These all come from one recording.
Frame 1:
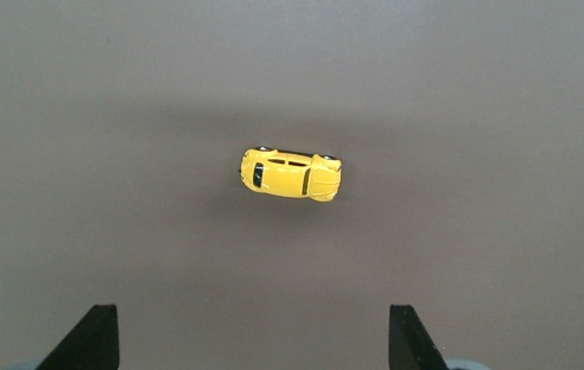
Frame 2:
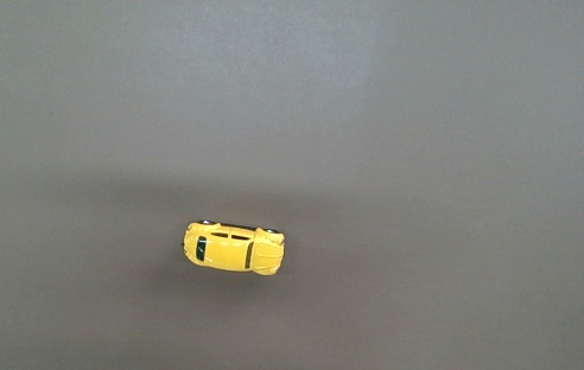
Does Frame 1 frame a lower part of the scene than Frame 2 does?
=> yes
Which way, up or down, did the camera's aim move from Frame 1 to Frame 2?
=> up
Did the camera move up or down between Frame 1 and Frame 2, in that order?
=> up
